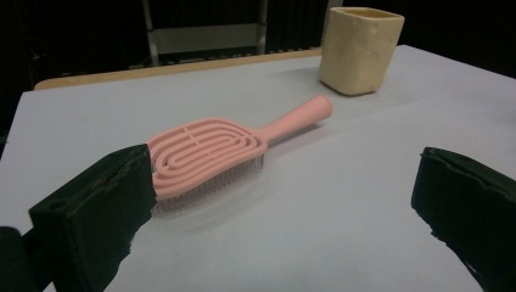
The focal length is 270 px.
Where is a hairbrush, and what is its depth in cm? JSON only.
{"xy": [208, 151], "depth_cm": 21.8}
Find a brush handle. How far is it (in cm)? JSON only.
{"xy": [314, 111], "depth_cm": 29.6}
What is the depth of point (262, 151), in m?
0.232
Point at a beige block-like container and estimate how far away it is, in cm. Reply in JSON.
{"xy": [363, 33], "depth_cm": 34.5}
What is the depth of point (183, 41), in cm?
172.4
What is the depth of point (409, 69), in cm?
52.9
